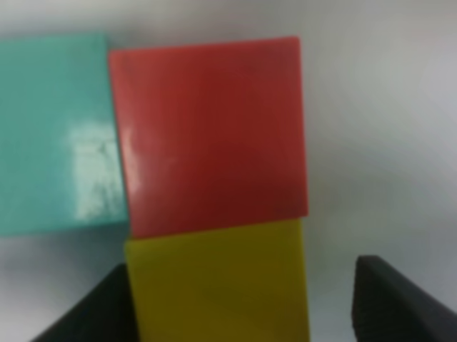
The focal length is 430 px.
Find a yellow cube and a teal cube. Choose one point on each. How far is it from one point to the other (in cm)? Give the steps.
Yellow cube: at (218, 281), depth ~ 9.9 cm
Teal cube: at (58, 131), depth ~ 9.8 cm
Difference across the image ~ 5.0 cm
Depth difference = 9.9 - 9.8 = 0.1 cm
Straight-line distance = sqrt(difference across the image**2 + depth difference**2) = sqrt(5.0**2 + 0.1**2) = 5.0 cm
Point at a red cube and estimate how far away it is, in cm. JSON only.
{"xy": [211, 131], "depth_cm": 9.6}
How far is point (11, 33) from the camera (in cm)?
12.1
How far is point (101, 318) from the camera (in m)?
0.091
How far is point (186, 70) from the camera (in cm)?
9.3
